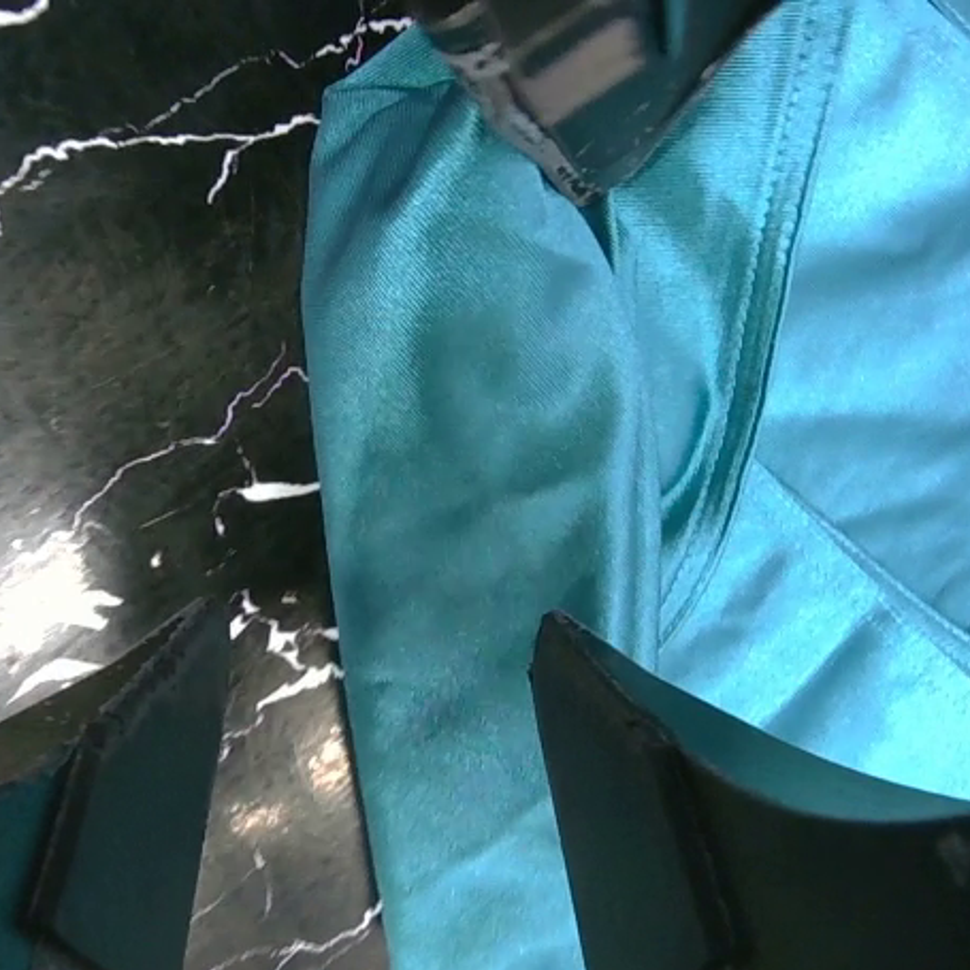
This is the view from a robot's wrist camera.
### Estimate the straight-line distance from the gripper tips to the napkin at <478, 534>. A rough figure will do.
3 cm from the fingertips.

